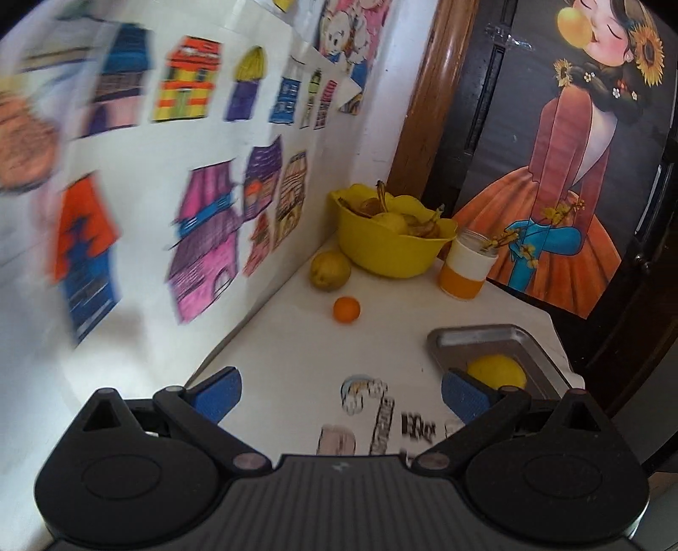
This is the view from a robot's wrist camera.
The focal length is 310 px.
If we moved the metal tray at pixel column 453, row 347 instead of the camera, which way sideways would it need to go to be horizontally centred in the photo?
left
The small orange at pixel column 347, row 308 wider than 1.9 cm? True or false?
true
If the robot picked up the metal tray at pixel column 453, row 347, would it need to carry it left or right to reach the small orange at pixel column 347, row 308?
left
Going by the picture alone, is the scalloped yellow plastic bowl at pixel column 387, row 253 up or down from the metal tray at pixel column 453, row 347? One word.
up
the move from the small orange at pixel column 347, row 308 to the scalloped yellow plastic bowl at pixel column 387, row 253 in camera left/right, up/down, forward/back?
right: 5.9 cm; up: 7.5 cm; forward: 7.5 cm
